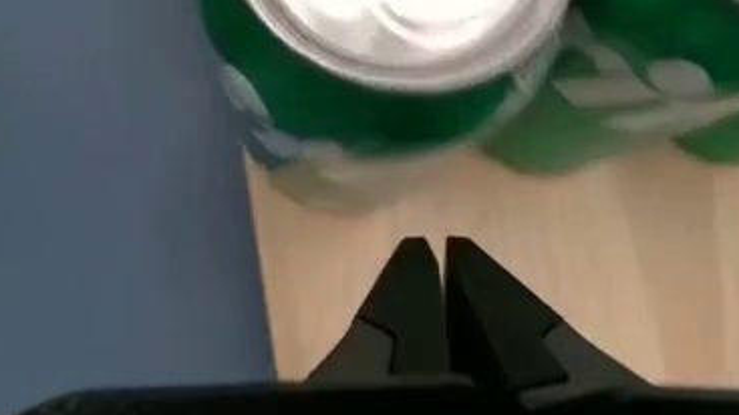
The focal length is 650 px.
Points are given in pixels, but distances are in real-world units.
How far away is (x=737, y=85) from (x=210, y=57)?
191 millimetres

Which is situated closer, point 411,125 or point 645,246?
point 411,125

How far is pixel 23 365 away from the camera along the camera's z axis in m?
0.23

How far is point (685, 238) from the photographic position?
0.22 meters

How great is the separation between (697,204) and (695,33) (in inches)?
5.10

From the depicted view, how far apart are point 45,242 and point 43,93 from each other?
0.06 meters

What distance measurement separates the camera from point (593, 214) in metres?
0.22

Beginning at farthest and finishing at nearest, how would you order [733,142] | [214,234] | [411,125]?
[214,234] → [733,142] → [411,125]

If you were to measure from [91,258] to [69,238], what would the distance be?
0.01 m

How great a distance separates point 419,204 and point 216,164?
0.08 m

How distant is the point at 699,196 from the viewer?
221 millimetres

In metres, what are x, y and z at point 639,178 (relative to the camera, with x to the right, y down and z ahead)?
(0.092, -0.010, 0.220)

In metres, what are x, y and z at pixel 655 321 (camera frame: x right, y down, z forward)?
(0.092, 0.036, 0.212)

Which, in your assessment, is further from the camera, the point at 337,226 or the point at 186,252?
the point at 186,252

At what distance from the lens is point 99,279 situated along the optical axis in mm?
235

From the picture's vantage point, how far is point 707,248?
0.22 metres

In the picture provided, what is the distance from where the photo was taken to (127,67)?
24.7 centimetres

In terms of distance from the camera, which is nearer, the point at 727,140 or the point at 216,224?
the point at 727,140

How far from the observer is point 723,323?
0.21 metres

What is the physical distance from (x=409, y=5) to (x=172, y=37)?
0.597 ft

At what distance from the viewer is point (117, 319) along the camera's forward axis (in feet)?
0.77

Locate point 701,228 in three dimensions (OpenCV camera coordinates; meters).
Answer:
(0.112, 0.007, 0.219)

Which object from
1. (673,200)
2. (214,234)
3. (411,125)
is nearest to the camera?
(411,125)
